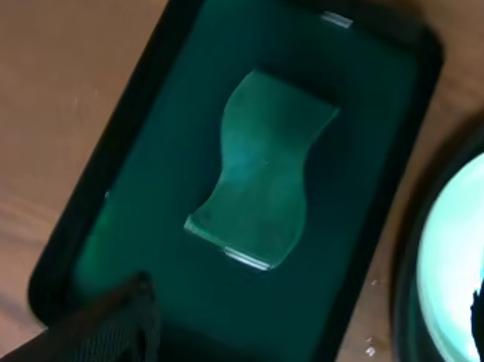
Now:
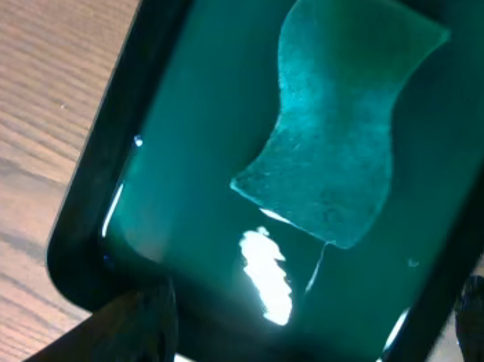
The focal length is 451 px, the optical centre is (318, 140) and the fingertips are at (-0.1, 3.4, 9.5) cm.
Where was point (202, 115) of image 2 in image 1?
[161, 175]
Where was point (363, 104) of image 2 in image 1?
[283, 159]
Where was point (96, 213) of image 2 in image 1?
[69, 257]
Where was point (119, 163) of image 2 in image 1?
[94, 214]
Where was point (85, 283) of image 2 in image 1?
[56, 312]
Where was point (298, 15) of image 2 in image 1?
[236, 100]
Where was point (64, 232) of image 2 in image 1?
[44, 269]
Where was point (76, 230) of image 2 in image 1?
[54, 269]
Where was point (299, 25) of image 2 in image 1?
[237, 106]
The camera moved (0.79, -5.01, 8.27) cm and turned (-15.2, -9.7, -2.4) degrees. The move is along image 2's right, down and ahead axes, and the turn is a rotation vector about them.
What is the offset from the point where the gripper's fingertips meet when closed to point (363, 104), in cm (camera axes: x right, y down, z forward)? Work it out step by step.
Same point in image 1: (283, 159)
Lens distortion: small
With the camera's turn undone = (283, 159) rotated by (15.2, 9.7, 2.4) degrees = (362, 37)
Disparity in y = 37 − 104 = -67 px
Pixels from centre = 37 − 140 = -103 px
Depth = (focal length × move down − pixels from centre × move ahead) ÷ disparity = (451 × (-5.01) − (-103) × 8.27) ÷ (-67) = (-2259.51 − (-851.81)) ÷ (-67) = -1407.7 ÷ (-67) = 21.0 cm
Right of the camera = (x − centre x) × depth ÷ focal length = (363 − 318) × 21.0 ÷ 451 = 2.1 cm
Down from the camera = (y − centre y) × depth ÷ focal length = (104 − 140) × 21.0 ÷ 451 = -1.7 cm
Offset = (right, down, depth) − fingertips = (2.1, -1.7, 21.0) − (-0.1, 3.4, 9.5) = (2.2, -5.1, 11.5) cm
Between the fingers? no
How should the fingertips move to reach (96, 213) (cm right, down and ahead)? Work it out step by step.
Same point in image 1: (69, 257)
Lens distortion: small
With the camera's turn undone = (69, 257) rotated by (15.2, 9.7, 2.4) degrees = (165, 123)
Disparity in y = 123 − 213 = -90 px
Pixels from centre = 123 − 140 = -17 px
Depth = (focal length × move down − pixels from centre × move ahead) ÷ disparity = (451 × (-5.01) − (-17) × 8.27) ÷ (-90) = (-2259.51 − (-140.59)) ÷ (-90) = -2118.92 ÷ (-90) = 23.5 cm
Right of the camera = (x − centre x) × depth ÷ focal length = (96 − 318) × 23.5 ÷ 451 = -11.6 cm
Down from the camera = (y − centre y) × depth ÷ focal length = (213 − 140) × 23.5 ÷ 451 = 3.8 cm
Offset = (right, down, depth) − fingertips = (-11.6, 3.8, 23.5) − (-0.1, 3.4, 9.5) = (-11.5, 0.4, 14.0) cm
Between the fingers? no
